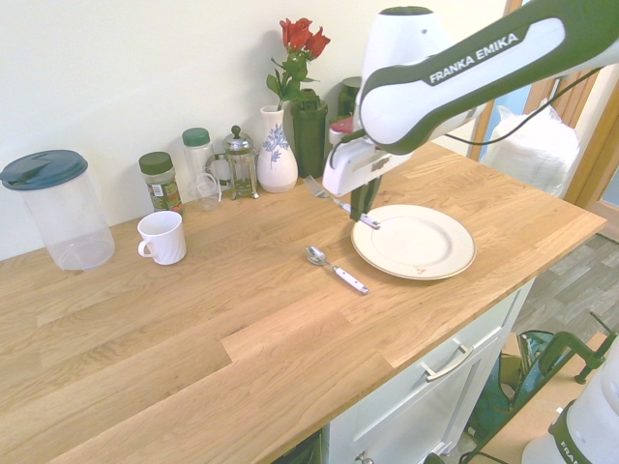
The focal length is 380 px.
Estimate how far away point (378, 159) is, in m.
0.612
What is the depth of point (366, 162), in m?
0.596
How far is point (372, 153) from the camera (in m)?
0.589
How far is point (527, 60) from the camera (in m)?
0.318
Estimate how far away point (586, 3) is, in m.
0.282
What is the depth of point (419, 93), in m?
0.387
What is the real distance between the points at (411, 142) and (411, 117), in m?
0.030
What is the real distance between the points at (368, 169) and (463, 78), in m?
0.260
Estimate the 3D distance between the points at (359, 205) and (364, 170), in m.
0.094
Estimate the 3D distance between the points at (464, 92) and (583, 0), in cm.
10.4
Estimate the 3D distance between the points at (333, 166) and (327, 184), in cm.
3.4
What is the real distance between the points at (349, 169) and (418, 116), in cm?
18.3
